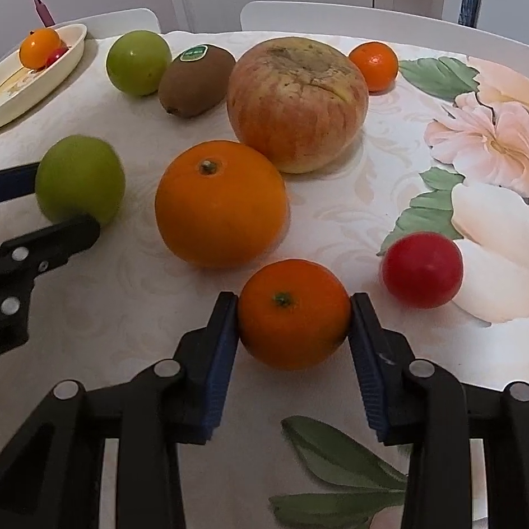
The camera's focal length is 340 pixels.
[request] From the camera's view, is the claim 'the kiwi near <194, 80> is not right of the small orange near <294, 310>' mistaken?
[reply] No.
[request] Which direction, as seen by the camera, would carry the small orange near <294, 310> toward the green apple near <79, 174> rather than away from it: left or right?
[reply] Left.
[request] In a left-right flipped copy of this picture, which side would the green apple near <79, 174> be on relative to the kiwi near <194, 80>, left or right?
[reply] Right.
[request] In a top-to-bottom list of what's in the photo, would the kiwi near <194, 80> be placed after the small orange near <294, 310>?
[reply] No.
